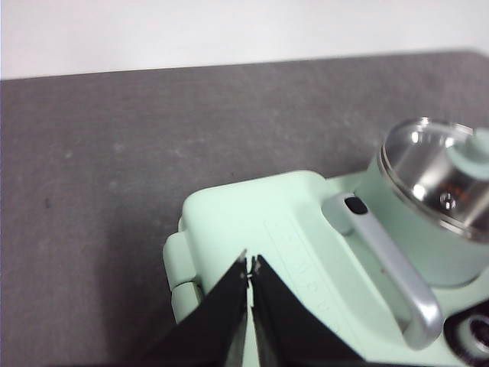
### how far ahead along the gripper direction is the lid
9.4 inches

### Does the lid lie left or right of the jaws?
Right

